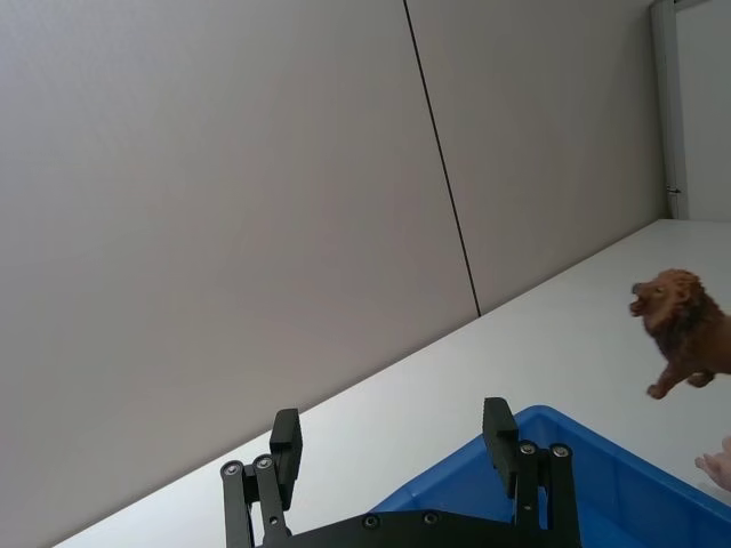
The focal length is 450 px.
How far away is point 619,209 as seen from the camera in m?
0.760

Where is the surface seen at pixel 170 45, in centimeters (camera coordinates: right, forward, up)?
(-19.5, 44.1, 22.0)

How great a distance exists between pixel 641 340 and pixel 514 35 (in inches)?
16.83

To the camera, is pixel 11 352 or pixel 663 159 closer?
pixel 11 352

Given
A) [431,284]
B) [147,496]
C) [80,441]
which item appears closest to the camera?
[80,441]

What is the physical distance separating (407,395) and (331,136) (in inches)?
12.46

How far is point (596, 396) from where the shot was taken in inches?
17.28

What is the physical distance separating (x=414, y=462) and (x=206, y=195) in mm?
342

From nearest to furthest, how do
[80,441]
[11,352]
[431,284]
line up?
[11,352]
[80,441]
[431,284]

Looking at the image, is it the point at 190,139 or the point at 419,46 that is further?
the point at 419,46

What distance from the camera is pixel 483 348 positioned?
0.578 m

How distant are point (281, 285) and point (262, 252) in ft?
0.149

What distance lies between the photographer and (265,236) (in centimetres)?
51.0

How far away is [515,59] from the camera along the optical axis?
61.9cm

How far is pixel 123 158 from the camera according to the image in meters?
0.438

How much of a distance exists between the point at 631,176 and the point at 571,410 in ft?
1.658

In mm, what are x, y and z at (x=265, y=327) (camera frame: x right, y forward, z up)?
(-119, 524, -70)

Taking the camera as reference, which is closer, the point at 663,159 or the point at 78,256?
the point at 78,256

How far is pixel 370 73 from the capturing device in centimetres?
53.7

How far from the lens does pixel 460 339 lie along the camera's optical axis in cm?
61.6

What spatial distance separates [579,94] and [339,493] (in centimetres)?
64.3

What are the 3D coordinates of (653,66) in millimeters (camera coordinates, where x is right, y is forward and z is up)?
(469, 730, 328)

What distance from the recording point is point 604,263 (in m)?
0.706
